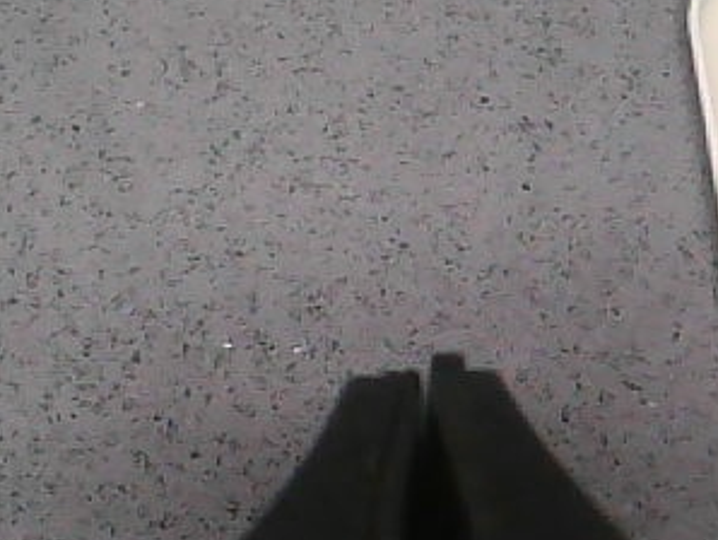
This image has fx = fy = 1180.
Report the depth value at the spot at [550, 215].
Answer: It's roughly 39.9 cm from the lens.
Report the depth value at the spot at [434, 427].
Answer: It's roughly 11.2 cm from the lens.
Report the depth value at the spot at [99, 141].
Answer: It's roughly 41.7 cm from the lens.
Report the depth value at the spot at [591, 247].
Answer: It's roughly 39.4 cm from the lens.
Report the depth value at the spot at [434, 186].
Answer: It's roughly 40.4 cm from the lens.
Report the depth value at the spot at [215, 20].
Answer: It's roughly 43.1 cm from the lens.
